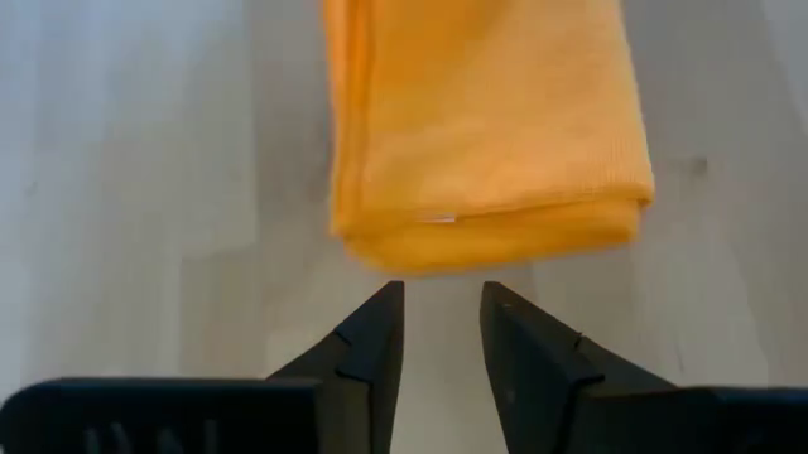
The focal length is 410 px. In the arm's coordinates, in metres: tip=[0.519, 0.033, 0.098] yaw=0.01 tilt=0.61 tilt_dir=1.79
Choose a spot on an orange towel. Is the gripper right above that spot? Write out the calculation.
Orange towel: pixel (493, 168)
Spot straight below the gripper: (456, 315)
Gap right in the picture ≈ 0.020 m
Gap up in the picture ≈ 0.068 m
Picture right, in the arm's axes = (cos(yaw), sin(yaw)) = (cos(0.01), sin(0.01)) = (1.000, 0.010)
Picture up, in the arm's axes = (-sin(yaw), cos(yaw)) = (-0.010, 1.000)
Move = gap right × picture right + gap up × picture up = 0.020 × (1.000, 0.010) + 0.068 × (-0.010, 1.000) = (0.019, 0.068) m
Target = tip + move = (0.519, 0.033) + (0.019, 0.068) = (0.538, 0.101) m
Distance to move = √(0.019² + 0.068²) = 0.071 m
Lined up (within 0.02 m)? 0.071 ≥ 0.02, so no
